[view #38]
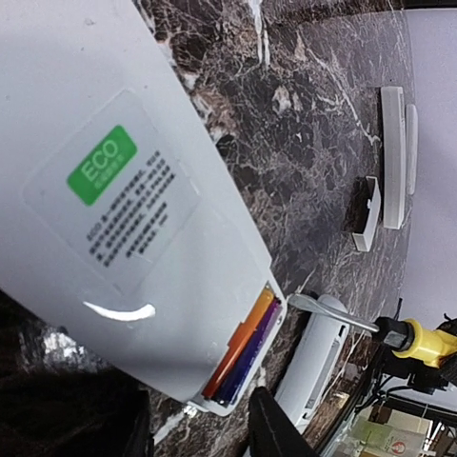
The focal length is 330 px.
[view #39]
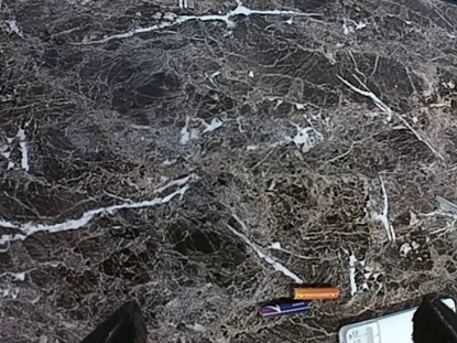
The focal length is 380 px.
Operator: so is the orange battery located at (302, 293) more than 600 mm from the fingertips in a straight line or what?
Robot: nope
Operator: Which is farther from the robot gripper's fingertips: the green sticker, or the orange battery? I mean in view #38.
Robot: the green sticker
